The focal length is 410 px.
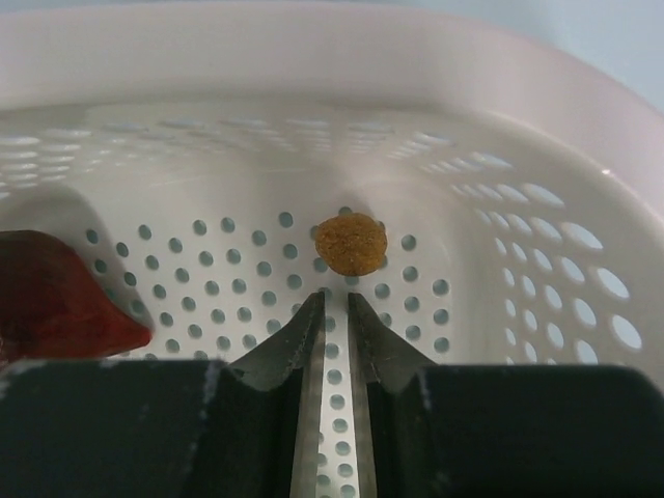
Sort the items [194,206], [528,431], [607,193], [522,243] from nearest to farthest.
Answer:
[528,431]
[607,193]
[522,243]
[194,206]

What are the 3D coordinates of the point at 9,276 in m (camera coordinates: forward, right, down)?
(0.115, -0.094, 0.007)

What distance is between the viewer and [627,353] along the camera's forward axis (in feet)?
0.285

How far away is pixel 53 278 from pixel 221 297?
2.11 inches

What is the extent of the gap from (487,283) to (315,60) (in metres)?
0.110

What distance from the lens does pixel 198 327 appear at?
0.521 feet

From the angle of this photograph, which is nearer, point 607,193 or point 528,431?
point 528,431

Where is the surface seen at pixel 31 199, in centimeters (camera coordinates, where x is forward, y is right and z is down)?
(13.5, -10.3, -1.7)

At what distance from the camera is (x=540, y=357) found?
4.99 inches

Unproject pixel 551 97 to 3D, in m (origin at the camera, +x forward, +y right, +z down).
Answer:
(0.055, 0.029, -0.021)

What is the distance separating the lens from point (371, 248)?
12.5cm

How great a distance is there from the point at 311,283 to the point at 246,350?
0.132 feet

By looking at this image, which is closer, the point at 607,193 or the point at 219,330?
the point at 607,193

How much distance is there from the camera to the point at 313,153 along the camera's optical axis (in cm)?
12.3

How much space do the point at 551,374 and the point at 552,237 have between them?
0.065 meters

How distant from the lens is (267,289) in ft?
0.496

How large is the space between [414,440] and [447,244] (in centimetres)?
10.5

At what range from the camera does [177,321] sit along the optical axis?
0.519 ft

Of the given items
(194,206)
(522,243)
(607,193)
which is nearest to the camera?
(607,193)

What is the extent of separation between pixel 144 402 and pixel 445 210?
0.114 m

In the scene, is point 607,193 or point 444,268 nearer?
point 607,193

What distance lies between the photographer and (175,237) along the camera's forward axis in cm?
14.5

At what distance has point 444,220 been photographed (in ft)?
0.446
